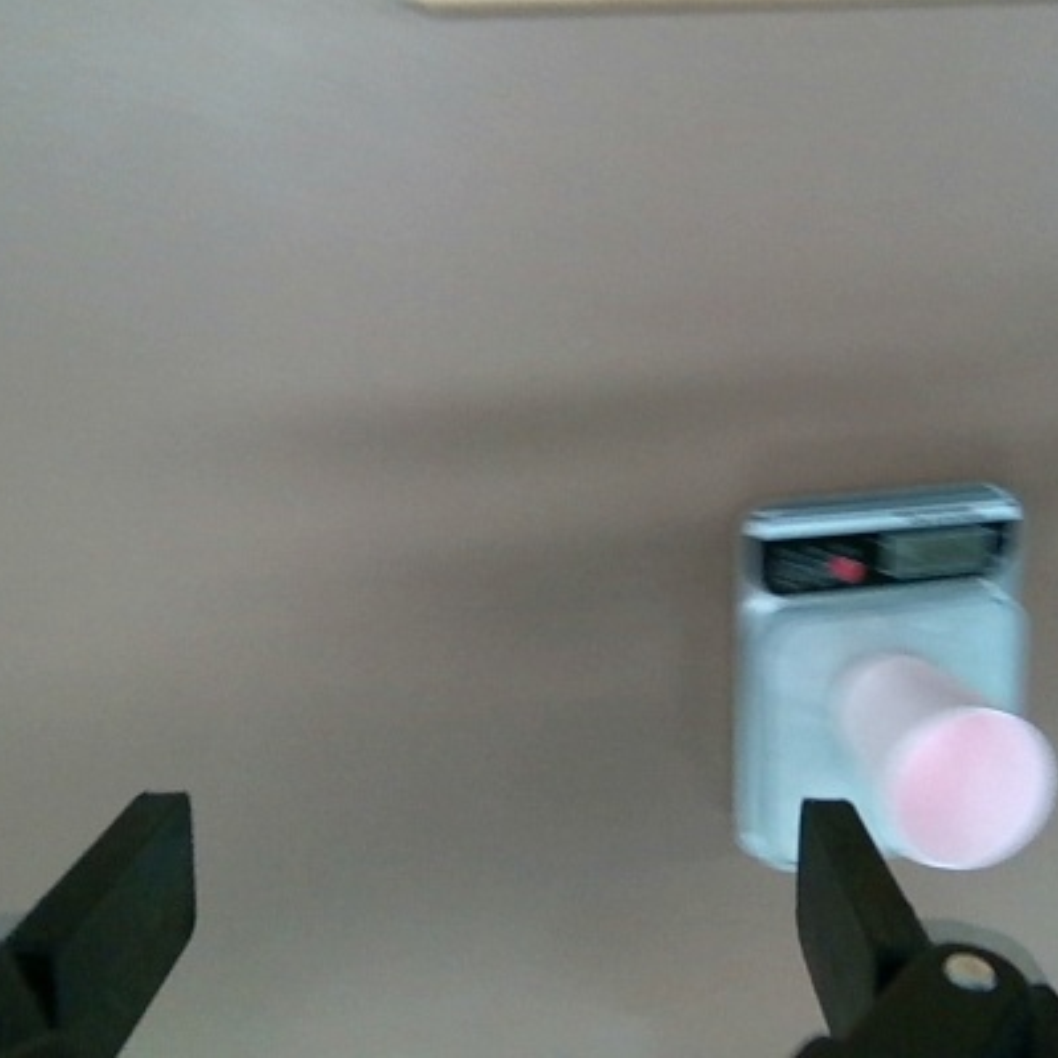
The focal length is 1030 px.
Operator: Let's figure out how wide the pink cup is. In inches, please. Just the number.
Robot: 2.7
